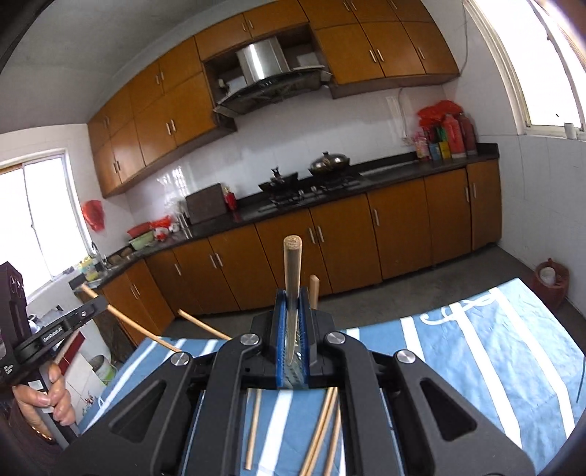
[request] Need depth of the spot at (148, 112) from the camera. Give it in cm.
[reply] The spot at (148, 112) sits about 143.8 cm away.
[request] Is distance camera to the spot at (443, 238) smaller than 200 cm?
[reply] yes
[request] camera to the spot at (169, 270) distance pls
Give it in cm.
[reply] Maybe 169.0 cm.
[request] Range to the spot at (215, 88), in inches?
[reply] Estimated at 57.6 in.
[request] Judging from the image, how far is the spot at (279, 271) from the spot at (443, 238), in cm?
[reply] Around 120.5 cm.
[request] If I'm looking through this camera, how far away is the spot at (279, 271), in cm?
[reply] Close to 157.3 cm.
